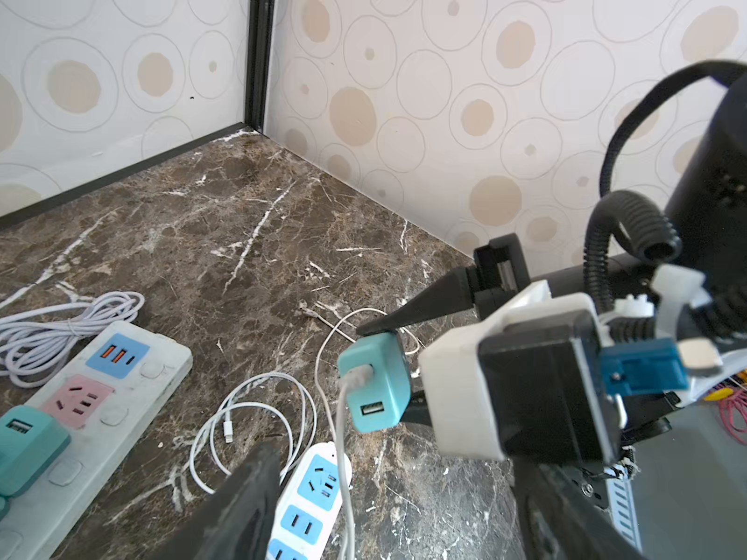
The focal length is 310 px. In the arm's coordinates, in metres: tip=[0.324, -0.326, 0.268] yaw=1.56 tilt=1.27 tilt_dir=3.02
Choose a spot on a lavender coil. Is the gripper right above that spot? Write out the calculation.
Lavender coil: pixel (47, 330)
Spot straight below the gripper: (294, 555)
Error right in the image ≈ -0.263 m
Error up in the image ≈ 0.142 m
Image right, in the arm's axes = (cos(yaw), sin(yaw)) = (cos(1.56), sin(1.56)) = (0.011, 1.000)
Image up, in the arm's axes = (-sin(yaw), cos(yaw)) = (-1.000, 0.011)
Move = error right × image right + error up × image up = -0.263 × (0.011, 1.000) + 0.142 × (-1.000, 0.011) = (-0.145, -0.261) m
New position = tip + move = (0.324, -0.326) + (-0.145, -0.261) = (0.179, -0.587) m
Distance to move = √((-0.145)² + (-0.261)²) = 0.299 m
Lined up (within 0.02 m)? 0.299 ≥ 0.02, so no
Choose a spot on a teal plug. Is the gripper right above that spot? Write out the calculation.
Teal plug: pixel (375, 383)
Spot straight below the gripper: (294, 555)
Error right in the image ≈ 0.005 m
Error up in the image ≈ 0.046 m
Image right, in the arm's axes = (cos(yaw), sin(yaw)) = (cos(1.56), sin(1.56)) = (0.011, 1.000)
Image up, in the arm's axes = (-sin(yaw), cos(yaw)) = (-1.000, 0.011)
Move = error right × image right + error up × image up = 0.005 × (0.011, 1.000) + 0.046 × (-1.000, 0.011) = (-0.046, 0.006) m
New position = tip + move = (0.324, -0.326) + (-0.046, 0.006) = (0.278, -0.320) m
Distance to move = √((-0.046)² + 0.006²) = 0.046 m
Lined up (within 0.02 m)? 0.046 ≥ 0.02, so no
